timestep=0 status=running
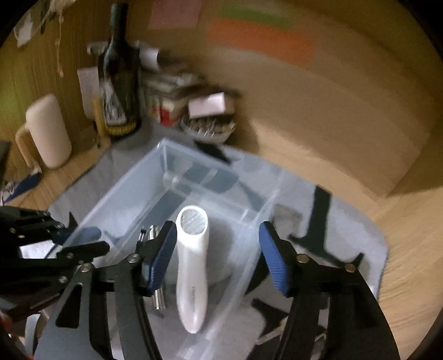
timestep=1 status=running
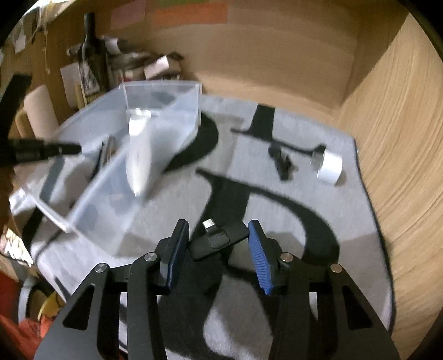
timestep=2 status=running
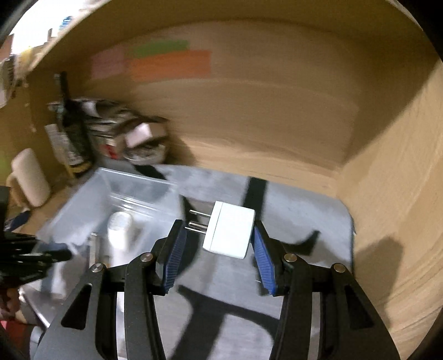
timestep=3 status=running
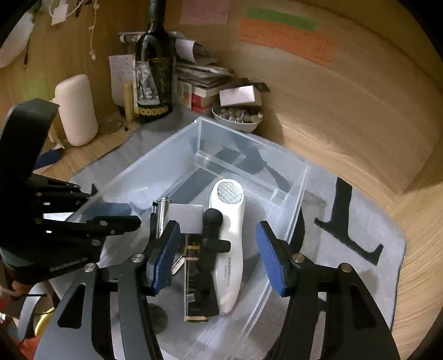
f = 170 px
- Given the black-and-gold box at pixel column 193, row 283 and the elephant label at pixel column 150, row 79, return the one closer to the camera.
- the black-and-gold box
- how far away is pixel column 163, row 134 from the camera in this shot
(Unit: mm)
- around 310mm
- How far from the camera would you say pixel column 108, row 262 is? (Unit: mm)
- around 149mm
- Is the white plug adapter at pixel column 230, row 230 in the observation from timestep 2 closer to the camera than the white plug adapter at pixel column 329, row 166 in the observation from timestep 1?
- yes
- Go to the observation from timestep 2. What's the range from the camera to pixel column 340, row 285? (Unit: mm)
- around 50mm
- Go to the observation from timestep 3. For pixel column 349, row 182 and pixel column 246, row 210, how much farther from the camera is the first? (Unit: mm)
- around 100mm
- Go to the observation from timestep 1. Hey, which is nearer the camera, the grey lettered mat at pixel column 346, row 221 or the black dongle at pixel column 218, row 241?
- the black dongle
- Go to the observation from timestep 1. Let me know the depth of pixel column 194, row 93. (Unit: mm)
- around 225mm
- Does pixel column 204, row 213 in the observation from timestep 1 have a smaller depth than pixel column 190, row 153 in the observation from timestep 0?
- yes
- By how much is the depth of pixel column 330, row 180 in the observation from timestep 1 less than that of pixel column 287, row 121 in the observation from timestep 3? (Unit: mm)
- 146mm
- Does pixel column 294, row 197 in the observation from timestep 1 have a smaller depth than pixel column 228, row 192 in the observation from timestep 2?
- yes
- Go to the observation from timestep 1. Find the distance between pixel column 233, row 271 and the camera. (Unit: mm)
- around 131mm
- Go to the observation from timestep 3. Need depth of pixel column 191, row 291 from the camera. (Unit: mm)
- around 132mm
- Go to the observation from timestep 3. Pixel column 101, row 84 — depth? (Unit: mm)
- around 303mm
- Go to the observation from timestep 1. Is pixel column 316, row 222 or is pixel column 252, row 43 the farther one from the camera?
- pixel column 252, row 43
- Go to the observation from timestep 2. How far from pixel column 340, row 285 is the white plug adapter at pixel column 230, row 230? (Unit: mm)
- around 77mm
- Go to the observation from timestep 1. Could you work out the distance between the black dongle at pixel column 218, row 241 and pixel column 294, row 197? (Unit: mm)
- around 123mm
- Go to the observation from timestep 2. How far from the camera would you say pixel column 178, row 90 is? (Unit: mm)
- around 335mm
